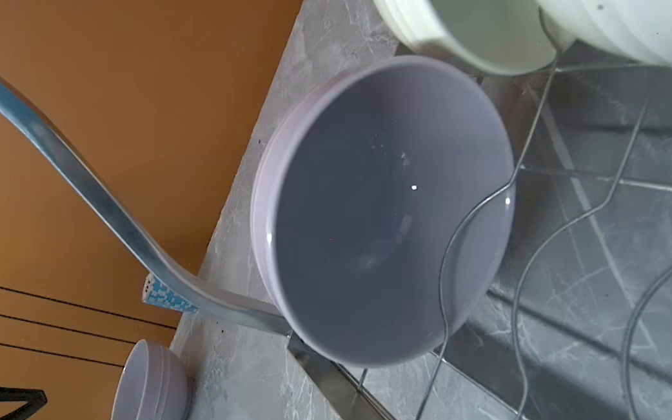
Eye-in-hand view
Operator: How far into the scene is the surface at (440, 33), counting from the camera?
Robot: Roughly 16.6 cm from the viewpoint.
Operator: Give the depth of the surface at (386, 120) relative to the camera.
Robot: 19.1 cm from the camera.
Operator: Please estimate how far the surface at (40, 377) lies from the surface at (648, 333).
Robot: Straight line: 68.3 cm.
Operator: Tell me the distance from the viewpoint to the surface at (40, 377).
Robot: Close to 56.8 cm.
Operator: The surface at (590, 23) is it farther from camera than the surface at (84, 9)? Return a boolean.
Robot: false
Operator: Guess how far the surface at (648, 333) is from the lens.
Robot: 17.8 cm or so.
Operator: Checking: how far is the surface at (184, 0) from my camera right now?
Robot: The depth is 56.0 cm.
